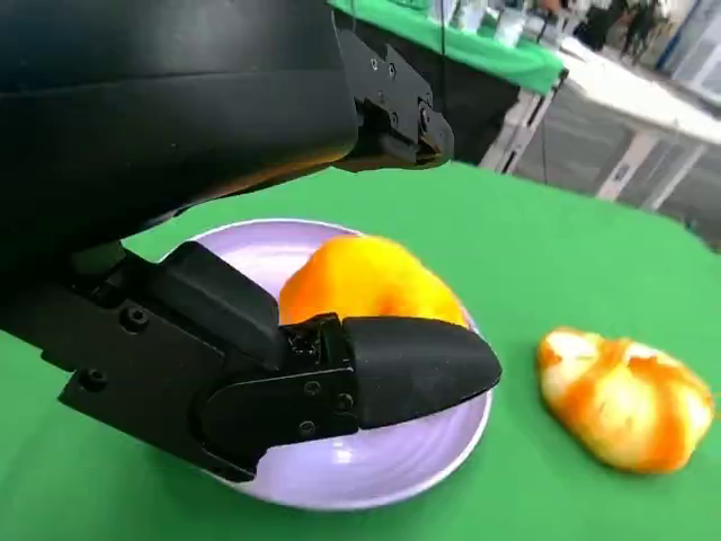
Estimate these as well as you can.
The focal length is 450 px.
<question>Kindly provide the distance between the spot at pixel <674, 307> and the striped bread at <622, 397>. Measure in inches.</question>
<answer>Best guess: 9.1 inches.</answer>
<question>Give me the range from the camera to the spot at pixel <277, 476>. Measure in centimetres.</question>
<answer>Depth: 18.6 centimetres.</answer>
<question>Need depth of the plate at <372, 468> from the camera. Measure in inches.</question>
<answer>The camera is 8.0 inches from the plate at <372, 468>.</answer>
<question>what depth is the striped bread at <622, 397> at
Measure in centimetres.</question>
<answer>25.3 centimetres or so.</answer>
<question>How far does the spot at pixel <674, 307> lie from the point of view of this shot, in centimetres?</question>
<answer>It's 42.5 centimetres away.</answer>
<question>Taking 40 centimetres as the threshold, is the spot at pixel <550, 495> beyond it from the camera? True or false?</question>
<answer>False</answer>
